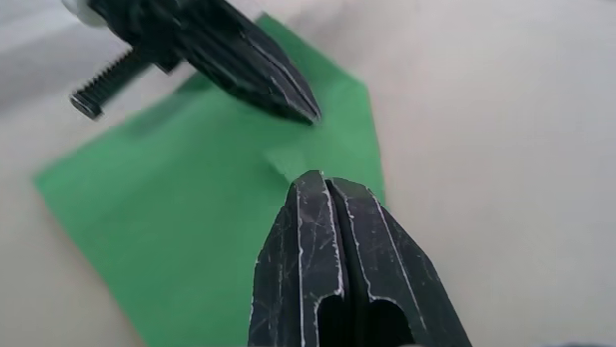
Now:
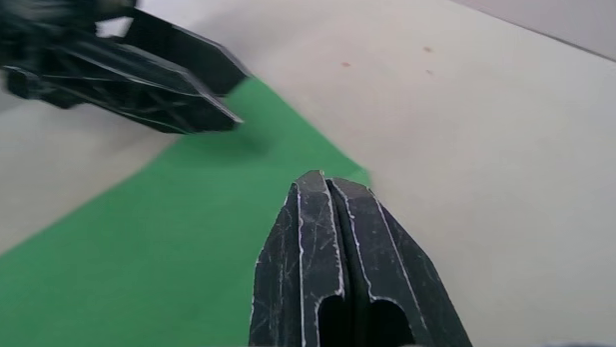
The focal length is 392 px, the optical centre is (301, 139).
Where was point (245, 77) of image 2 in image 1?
moved
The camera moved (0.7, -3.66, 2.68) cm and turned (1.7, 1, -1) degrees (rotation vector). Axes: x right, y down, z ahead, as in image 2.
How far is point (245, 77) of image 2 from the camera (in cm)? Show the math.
Match in image 1: it moved, so can't triangulate
Depth by eye ~ 19.0 cm
